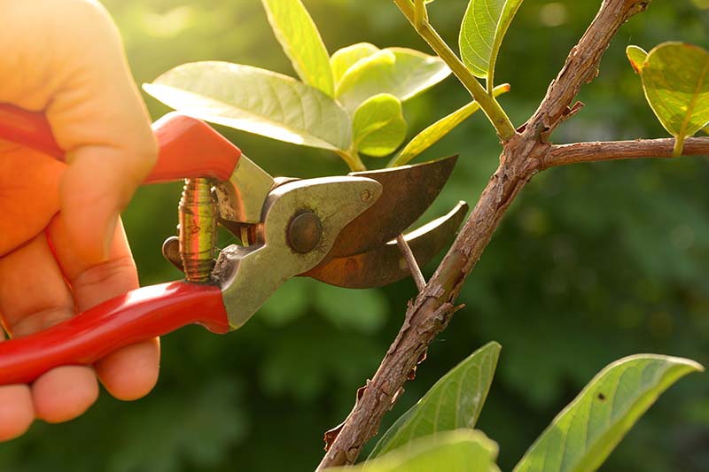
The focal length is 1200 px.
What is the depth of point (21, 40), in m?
0.295
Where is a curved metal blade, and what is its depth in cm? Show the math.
Location: (391, 255)
Endpoints: (300, 274), (467, 211)
Apparent size = √((467 − 300)² + (274 − 211)²) = 178 px
Physical size ≈ 5.4 cm
Distance from the camera = focal length × physical size ÷ apparent size = 1200 × 5.4 ÷ 178 = 36.4 cm
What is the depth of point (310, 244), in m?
0.343
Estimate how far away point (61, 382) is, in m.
0.318
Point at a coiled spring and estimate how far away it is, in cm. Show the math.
Location: (198, 229)
Endpoints: (197, 178), (198, 282)
Apparent size = √((198 − 197)² + (282 − 178)²) = 104 px
Physical size ≈ 2.9 cm
Distance from the camera = focal length × physical size ÷ apparent size = 1200 × 2.9 ÷ 104 = 33.5 cm
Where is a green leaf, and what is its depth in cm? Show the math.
Location: (255, 103)
Endpoints: (144, 85), (349, 127)
Apparent size = √((349 − 144)² + (127 − 85)²) = 209 px
Physical size ≈ 5.9 cm
Distance from the camera = focal length × physical size ÷ apparent size = 1200 × 5.9 ÷ 209 = 33.9 cm
